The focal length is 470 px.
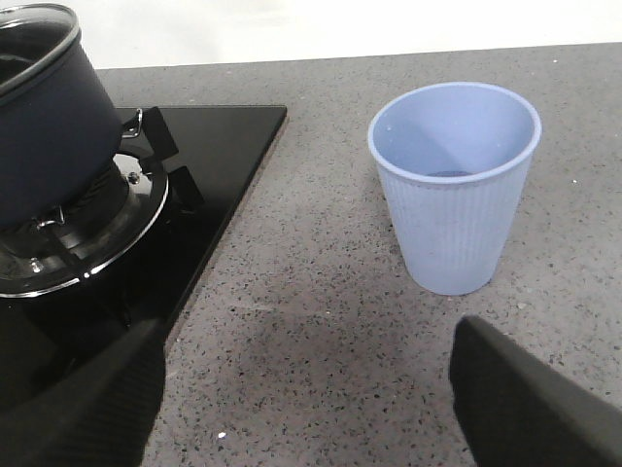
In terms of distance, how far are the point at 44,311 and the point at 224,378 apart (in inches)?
6.13

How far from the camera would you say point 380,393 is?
0.262 metres

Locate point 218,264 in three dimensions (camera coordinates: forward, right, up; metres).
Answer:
(0.354, -0.072, -0.030)

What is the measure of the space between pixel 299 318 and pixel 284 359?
2.9 cm

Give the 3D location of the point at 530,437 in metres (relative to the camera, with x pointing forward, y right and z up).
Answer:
(0.082, 0.037, -0.036)

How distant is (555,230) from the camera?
0.313 meters

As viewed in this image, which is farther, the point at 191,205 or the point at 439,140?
the point at 191,205

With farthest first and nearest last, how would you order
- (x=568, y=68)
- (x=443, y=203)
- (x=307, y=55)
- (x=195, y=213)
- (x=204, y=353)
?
(x=307, y=55)
(x=568, y=68)
(x=195, y=213)
(x=204, y=353)
(x=443, y=203)

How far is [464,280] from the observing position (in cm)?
27.7

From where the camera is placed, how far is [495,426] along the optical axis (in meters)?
0.094

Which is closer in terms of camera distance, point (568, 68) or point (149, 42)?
point (568, 68)

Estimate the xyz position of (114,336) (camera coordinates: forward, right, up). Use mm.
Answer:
(318, -133, -75)

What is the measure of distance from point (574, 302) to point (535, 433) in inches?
8.88

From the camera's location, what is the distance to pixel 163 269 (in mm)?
351

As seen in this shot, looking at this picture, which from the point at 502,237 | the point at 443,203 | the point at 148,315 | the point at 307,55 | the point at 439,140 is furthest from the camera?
the point at 307,55

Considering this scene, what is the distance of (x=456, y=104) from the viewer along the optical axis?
0.265 m

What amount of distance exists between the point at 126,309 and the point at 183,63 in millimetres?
379

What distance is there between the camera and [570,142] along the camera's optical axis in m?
0.368

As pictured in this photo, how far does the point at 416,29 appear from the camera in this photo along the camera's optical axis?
49.8cm

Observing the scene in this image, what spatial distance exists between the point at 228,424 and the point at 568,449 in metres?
0.225

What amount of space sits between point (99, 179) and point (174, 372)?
0.172 meters

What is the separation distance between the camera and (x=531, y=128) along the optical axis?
0.230m

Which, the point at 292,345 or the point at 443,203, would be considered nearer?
the point at 443,203
